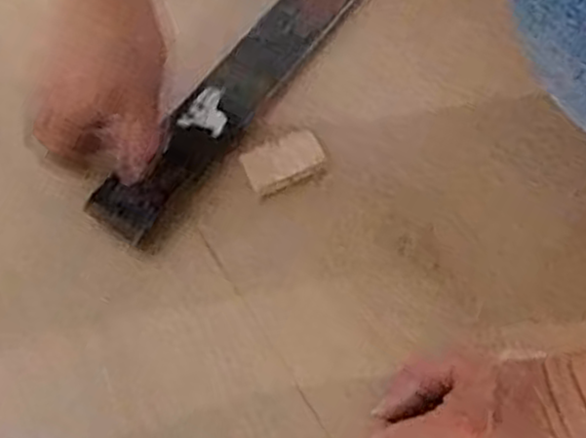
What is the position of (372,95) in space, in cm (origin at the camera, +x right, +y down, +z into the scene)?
(6.0, -9.3, 58.5)

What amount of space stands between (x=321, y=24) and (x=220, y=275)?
213mm

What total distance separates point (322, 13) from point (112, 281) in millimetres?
257

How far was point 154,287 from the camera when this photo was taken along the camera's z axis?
20.97 inches

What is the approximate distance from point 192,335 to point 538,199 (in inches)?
9.95

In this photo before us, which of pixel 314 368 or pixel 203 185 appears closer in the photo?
pixel 314 368

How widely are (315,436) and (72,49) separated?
277mm

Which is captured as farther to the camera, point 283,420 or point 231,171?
point 231,171

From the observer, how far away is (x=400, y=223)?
1.767ft

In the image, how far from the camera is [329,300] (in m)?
0.516

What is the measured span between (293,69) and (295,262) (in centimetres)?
15.4

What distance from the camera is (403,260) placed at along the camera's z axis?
0.528 m

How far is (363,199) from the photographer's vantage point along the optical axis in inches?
21.46

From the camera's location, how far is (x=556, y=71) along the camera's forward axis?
221mm

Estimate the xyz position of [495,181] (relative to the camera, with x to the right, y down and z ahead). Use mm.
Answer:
(142, -27, 553)

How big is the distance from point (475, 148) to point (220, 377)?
0.785 feet

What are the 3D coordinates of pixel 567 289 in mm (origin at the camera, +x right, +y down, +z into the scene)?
(176, 45, 510)

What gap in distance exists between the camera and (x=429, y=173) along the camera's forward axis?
1.820 feet

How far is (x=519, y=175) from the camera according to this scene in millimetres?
553

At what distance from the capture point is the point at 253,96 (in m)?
0.576

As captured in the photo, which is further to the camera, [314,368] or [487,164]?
[487,164]
